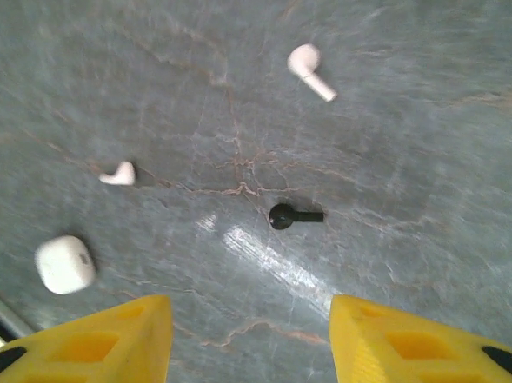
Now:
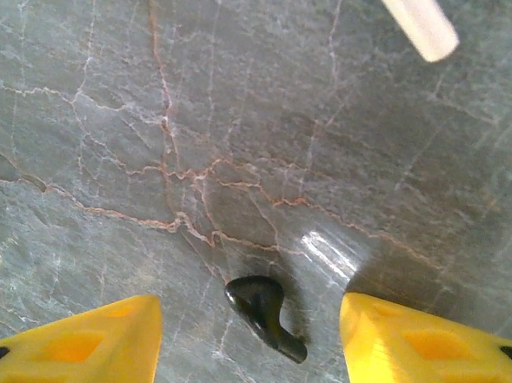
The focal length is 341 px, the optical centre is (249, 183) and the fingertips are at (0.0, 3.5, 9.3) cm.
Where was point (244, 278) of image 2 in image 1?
[274, 207]
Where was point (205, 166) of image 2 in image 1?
[253, 156]
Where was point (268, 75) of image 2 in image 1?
[276, 114]
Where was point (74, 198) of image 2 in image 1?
[186, 187]
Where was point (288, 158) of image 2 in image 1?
[287, 145]
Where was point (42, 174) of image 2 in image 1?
[169, 178]
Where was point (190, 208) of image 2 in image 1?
[247, 178]
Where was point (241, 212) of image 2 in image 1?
[270, 175]
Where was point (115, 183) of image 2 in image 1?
[209, 174]
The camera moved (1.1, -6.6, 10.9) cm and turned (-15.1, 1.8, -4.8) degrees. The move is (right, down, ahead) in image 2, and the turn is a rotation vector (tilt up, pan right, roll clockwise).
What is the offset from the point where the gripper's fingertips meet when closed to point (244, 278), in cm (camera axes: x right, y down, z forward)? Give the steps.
In image 1: (274, 207)
Lens distortion: small
With the camera's turn undone = (274, 207) rotated by (15.1, -1.8, 4.8) degrees = (265, 118)
Disparity in y = 118 - 278 = -160 px
Pixels from centre = 118 - 183 = -65 px
Depth = (focal length * move down - pixels from centre * move ahead) / disparity = (341 * (-6.6) - (-65) * 10.9) / (-160) = (-2250.6 - (-708.5)) / (-160) = -1542.1 / (-160) = 9.6 cm
Right of the camera = (x - centre x) * depth / focal length = (244 - 249) * 9.6 / 341 = -0.1 cm
Down from the camera = (y - centre y) * depth / focal length = (278 - 183) * 9.6 / 341 = 2.7 cm
Offset = (right, down, depth) - fingertips = (-0.1, 2.7, 9.6) - (0.0, 3.5, 9.3) = (-0.1, -0.8, 0.3) cm
Would closing now pinch that exact spot? maybe
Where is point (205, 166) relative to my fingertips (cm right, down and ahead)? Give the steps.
In image 1: (253, 156)
Lens distortion: small
With the camera's turn undone = (253, 156) rotated by (15.1, -1.8, 4.8) degrees = (248, 61)
Disparity in y = 61 - 166 = -105 px
Pixels from centre = 61 - 183 = -122 px
Depth = (focal length * move down - pixels from centre * move ahead) / disparity = (341 * (-6.6) - (-122) * 10.9) / (-105) = (-2250.6 - (-1329.8)) / (-105) = -920.8 / (-105) = 8.8 cm
Right of the camera = (x - centre x) * depth / focal length = (205 - 249) * 8.8 / 341 = -1.1 cm
Down from the camera = (y - centre y) * depth / focal length = (166 - 183) * 8.8 / 341 = -0.4 cm
Offset = (right, down, depth) - fingertips = (-1.1, -0.4, 8.8) - (0.0, 3.5, 9.3) = (-1.1, -3.9, -0.5) cm
Would closing now pinch that exact spot? no
